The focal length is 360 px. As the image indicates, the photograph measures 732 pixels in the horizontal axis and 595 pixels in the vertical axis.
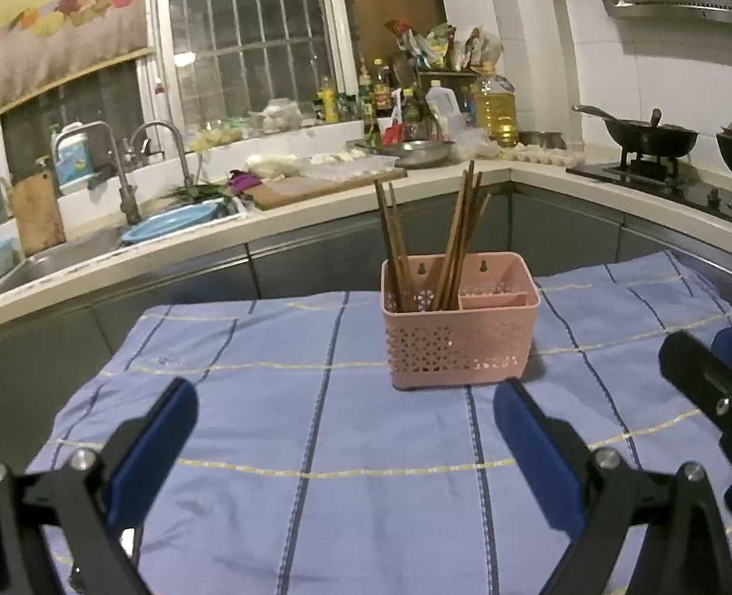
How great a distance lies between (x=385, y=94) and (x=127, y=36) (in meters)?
1.034

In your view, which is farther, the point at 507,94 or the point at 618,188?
the point at 507,94

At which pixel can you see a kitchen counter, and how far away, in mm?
[280, 220], 743 mm

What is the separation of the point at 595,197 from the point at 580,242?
0.434ft

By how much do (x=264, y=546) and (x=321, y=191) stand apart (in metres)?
0.740

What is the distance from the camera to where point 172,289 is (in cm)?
69.5

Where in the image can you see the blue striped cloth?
(315, 444)

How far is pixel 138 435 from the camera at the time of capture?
7.5 cm

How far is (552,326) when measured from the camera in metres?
0.469

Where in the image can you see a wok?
(643, 138)

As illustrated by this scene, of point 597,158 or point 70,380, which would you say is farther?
point 597,158

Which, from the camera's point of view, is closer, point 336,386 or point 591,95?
point 336,386

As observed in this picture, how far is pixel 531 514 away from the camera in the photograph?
249 millimetres

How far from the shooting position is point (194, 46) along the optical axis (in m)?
1.073

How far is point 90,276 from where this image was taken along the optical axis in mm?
597

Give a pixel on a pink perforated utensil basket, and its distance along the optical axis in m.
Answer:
(460, 327), 0.354 m

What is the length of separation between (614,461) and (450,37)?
1475mm

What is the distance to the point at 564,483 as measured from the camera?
0.066 meters

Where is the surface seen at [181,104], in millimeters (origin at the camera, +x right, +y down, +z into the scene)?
(-706, -745, 1125)

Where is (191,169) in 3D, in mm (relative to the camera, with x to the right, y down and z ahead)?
(-587, -432, 1069)

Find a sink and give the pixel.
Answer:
(64, 261)

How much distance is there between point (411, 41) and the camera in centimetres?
106.8
